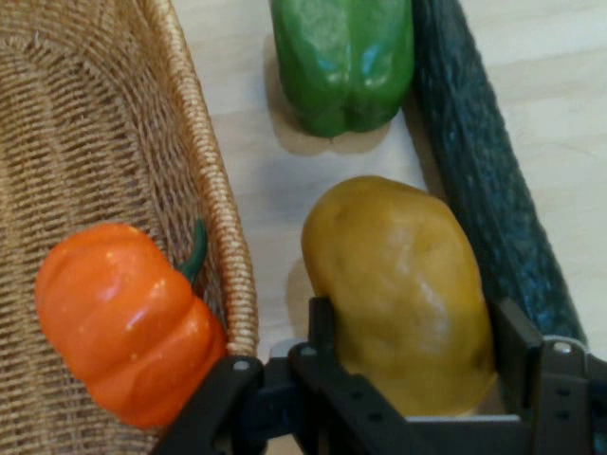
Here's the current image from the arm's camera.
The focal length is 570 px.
The cucumber at (487,179) closer than 20 in to the lens? (Y/N)
=> Y
Of the brown-yellow potato at (398,290) and the orange pepper at (124,318), which one is farther from the camera?
=> the orange pepper
So how far is the brown-yellow potato at (398,290) from the point at (363,314)?
=> 0.5 in
If you stretched a string from the basket at (223,217) straight to the green pepper at (343,60), how long would it be?
=> 3.8 in
